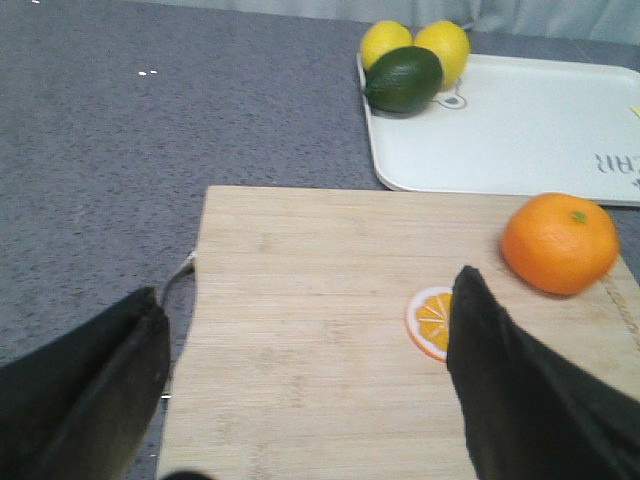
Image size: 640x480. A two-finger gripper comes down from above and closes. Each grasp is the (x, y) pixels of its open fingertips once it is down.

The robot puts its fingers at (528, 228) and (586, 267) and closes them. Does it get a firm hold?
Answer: No

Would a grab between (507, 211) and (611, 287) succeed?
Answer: Yes

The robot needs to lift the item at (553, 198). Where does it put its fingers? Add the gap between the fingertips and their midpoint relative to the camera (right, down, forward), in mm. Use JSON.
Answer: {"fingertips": [[499, 214], [618, 282]], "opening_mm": 90, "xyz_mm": [170, 21, 356]}

